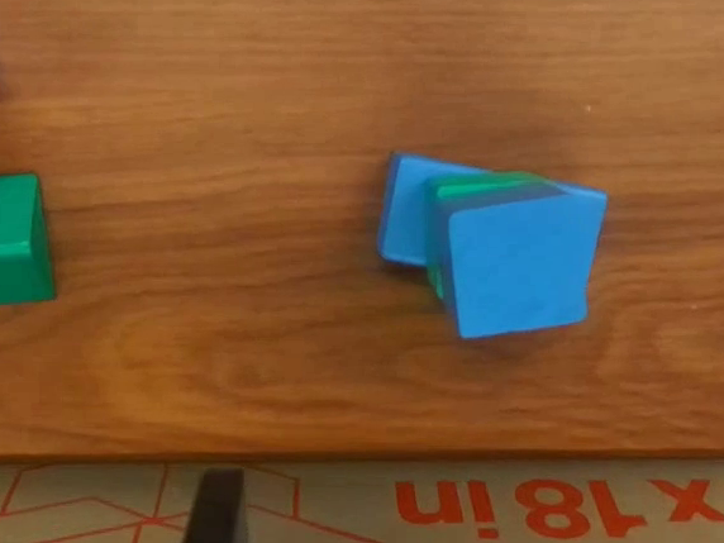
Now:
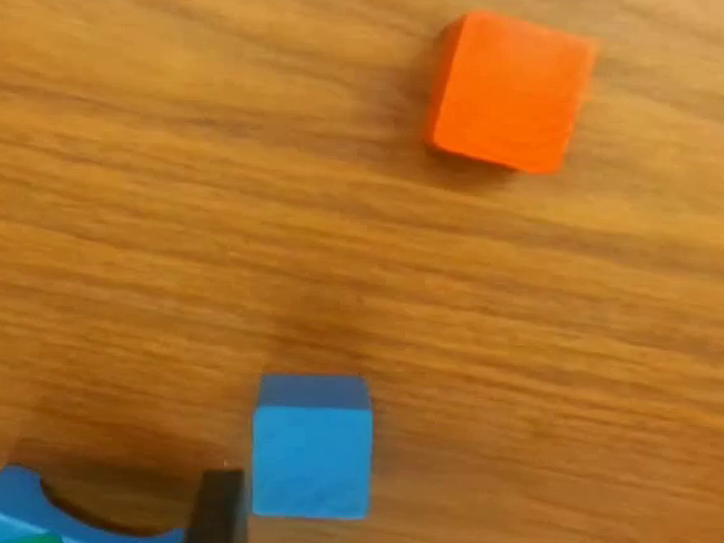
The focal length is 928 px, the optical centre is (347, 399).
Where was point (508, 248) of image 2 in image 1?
out of view
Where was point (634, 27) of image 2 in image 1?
out of view
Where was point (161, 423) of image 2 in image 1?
[526, 78]
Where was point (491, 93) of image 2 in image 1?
out of view
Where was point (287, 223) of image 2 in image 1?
out of view
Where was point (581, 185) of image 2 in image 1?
out of view
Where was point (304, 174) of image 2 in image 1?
out of view
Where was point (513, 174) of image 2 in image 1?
out of view
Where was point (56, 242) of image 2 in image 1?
out of view
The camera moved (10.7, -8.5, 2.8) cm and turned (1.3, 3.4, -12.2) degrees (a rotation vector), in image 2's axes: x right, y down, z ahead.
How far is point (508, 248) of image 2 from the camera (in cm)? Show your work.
In image 1: out of view, so can't triangulate
Depth ≈ 24.2 cm
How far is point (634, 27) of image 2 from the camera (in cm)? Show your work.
In image 1: out of view, so can't triangulate
Depth ≈ 22.6 cm
